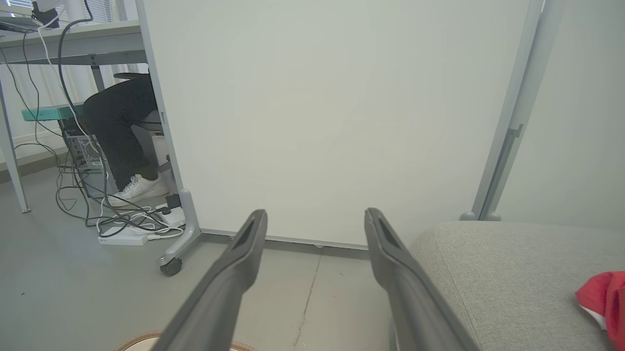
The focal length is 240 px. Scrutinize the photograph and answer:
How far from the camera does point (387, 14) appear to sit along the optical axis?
21.94 inches

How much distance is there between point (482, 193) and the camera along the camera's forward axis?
0.682 metres

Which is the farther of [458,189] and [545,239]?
[458,189]

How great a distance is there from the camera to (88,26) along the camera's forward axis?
0.645m

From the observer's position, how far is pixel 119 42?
683 millimetres

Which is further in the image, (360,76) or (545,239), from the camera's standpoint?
(360,76)

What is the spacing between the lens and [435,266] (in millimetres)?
377

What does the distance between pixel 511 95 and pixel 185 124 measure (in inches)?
35.53

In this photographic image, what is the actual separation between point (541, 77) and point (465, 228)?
0.453 metres

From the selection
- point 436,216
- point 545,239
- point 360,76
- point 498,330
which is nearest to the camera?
point 498,330

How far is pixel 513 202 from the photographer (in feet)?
2.227

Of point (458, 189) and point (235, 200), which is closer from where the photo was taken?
point (458, 189)

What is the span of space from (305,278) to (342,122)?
0.500 meters

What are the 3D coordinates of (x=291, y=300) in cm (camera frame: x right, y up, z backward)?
(-5.4, -36.5, -69.0)

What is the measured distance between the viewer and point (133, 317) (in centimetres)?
62.9

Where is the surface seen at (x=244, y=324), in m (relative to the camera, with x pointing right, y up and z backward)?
(-0.168, -0.387, -0.612)

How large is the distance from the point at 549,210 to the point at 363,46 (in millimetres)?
709

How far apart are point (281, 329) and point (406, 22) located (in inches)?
31.93

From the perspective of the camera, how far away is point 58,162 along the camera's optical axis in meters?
1.827

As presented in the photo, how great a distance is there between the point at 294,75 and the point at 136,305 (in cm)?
77.8

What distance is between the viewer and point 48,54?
712 millimetres

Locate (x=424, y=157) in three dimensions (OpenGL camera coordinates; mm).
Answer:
(321, 46, -673)

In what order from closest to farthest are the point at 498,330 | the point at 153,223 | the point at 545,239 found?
the point at 498,330 → the point at 545,239 → the point at 153,223
